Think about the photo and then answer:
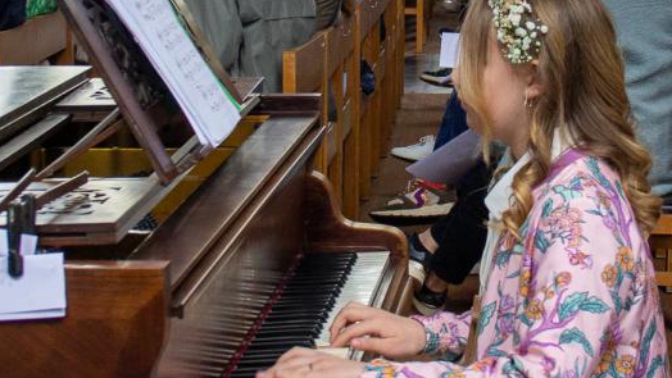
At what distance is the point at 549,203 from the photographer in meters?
2.02

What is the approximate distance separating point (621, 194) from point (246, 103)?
0.82 metres

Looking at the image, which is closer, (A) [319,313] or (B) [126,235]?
(B) [126,235]

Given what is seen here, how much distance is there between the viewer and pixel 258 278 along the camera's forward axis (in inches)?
98.0

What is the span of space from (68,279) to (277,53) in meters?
3.00

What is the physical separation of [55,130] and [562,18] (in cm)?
113

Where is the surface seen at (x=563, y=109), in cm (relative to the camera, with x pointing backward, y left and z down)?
(-213, -34, -12)

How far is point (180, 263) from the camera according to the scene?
193 centimetres

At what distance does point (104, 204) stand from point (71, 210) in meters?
0.06

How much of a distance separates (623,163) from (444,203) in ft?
12.7

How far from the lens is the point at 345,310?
7.78ft

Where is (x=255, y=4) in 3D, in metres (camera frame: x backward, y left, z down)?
(-4.61, 0.26, -0.60)

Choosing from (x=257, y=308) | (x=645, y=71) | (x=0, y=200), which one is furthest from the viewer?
(x=645, y=71)

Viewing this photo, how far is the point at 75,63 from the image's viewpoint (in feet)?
19.1

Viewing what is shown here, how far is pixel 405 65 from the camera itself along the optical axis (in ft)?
31.5

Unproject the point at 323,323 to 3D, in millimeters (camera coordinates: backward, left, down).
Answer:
(-2500, 22, 238)

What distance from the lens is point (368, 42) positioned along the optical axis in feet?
20.9

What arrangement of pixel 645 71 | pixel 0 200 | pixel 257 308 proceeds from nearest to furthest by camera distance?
pixel 0 200, pixel 257 308, pixel 645 71

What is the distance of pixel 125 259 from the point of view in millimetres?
2018

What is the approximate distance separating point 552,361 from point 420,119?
636cm

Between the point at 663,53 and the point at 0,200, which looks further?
the point at 663,53

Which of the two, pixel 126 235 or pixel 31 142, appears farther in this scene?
pixel 31 142

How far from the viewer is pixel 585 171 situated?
2.06 metres
